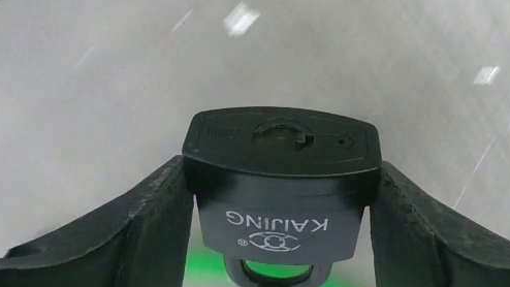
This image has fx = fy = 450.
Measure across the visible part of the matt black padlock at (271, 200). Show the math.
Physical size: about 4.9 cm
Opposite edges: (195, 194), (363, 208)
Apparent size = sqrt((363 - 195)^2 + (208 - 194)^2) = 169 px
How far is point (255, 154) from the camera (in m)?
0.123
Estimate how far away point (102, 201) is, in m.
0.241
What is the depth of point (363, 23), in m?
0.184
